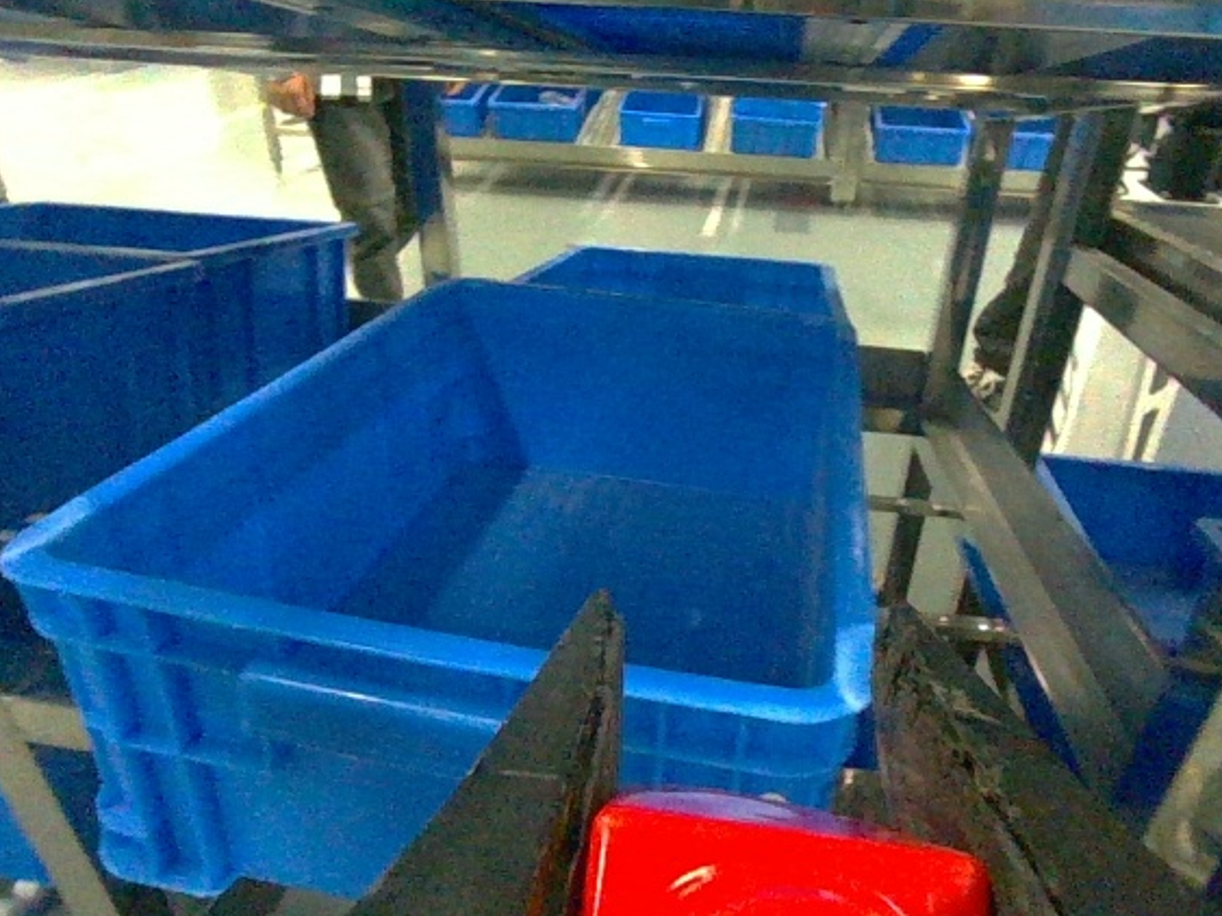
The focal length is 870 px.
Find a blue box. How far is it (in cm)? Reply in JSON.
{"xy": [448, 552], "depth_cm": 63.7}
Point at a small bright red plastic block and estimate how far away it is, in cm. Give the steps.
Pixel: (680, 856)
Edges: (591, 858), (973, 858)
Apparent span = 973 − 591 = 382 px
True span ≈ 3.2 cm
Distance = focal length × true span / apparent span = 870 × 3.2 / 382 = 7.3 cm
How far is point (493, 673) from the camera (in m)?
0.280
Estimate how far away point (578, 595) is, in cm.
60.2
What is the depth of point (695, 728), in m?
0.283
